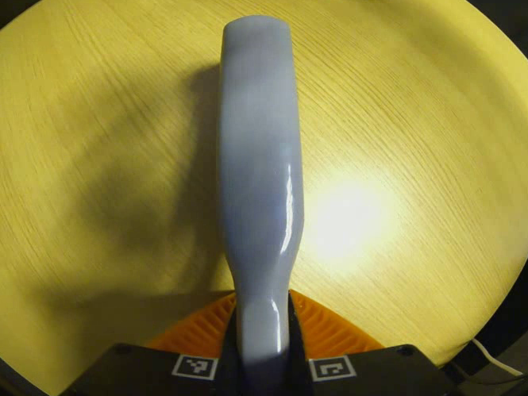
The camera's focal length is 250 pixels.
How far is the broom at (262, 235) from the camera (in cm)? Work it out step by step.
Physical size ≈ 3.1 cm
Opposite edges: (223, 237), (301, 234)
Size in the image = √((301 − 223)² + (237 − 234)²) = 78 px
Distance from the camera = focal length × physical size ÷ size in the image = 250 × 3.1 ÷ 78 = 9.9 cm
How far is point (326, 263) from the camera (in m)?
0.14
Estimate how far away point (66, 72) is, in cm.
13.2
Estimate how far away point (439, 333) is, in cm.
14.6
